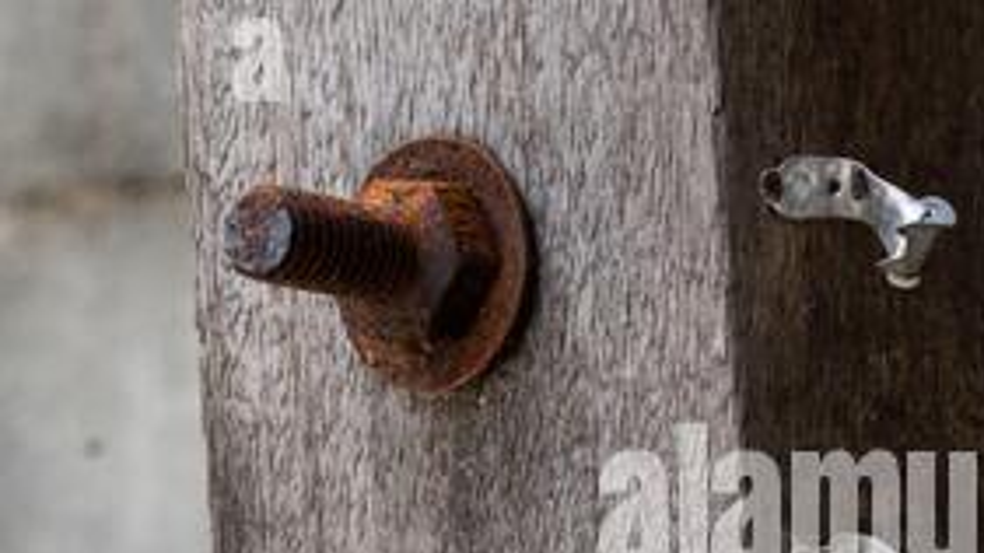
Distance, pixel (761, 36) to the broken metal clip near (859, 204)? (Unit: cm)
3.0 cm
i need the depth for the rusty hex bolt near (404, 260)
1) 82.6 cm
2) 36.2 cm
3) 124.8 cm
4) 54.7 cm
1
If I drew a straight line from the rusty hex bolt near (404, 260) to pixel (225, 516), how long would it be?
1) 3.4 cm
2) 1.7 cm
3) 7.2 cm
3
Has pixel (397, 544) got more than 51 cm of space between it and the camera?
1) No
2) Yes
2
